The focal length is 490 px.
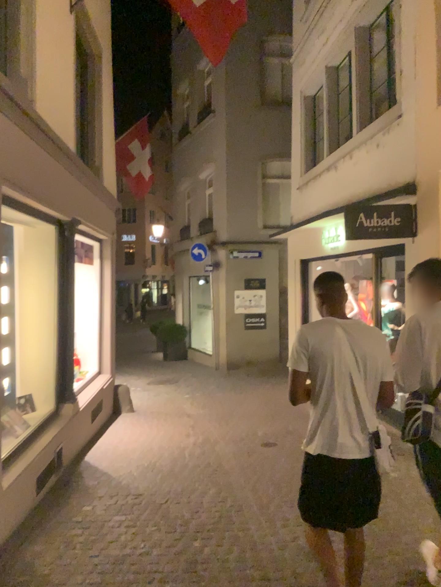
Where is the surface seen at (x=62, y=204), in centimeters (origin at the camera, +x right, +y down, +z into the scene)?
(-151, -79, 471)

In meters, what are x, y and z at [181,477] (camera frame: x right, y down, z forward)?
(-0.36, 1.78, 4.61)

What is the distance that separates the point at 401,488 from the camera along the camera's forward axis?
4.16 m

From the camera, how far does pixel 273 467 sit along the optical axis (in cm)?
490

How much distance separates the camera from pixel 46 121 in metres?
4.36

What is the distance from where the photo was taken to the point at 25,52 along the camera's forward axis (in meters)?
3.88

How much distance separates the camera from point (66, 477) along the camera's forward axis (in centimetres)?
450

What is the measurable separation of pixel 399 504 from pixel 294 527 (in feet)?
2.92

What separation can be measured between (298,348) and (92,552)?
2.04m

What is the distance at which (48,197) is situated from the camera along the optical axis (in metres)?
4.28

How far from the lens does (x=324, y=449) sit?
7.64 feet

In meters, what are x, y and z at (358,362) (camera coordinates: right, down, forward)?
(0.65, 0.35, 2.31)

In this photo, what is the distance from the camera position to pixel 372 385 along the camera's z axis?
7.68 ft

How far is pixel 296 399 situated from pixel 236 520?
1851 millimetres

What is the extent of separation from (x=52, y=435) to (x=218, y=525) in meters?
1.87

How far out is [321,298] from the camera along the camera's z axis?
2.51 meters
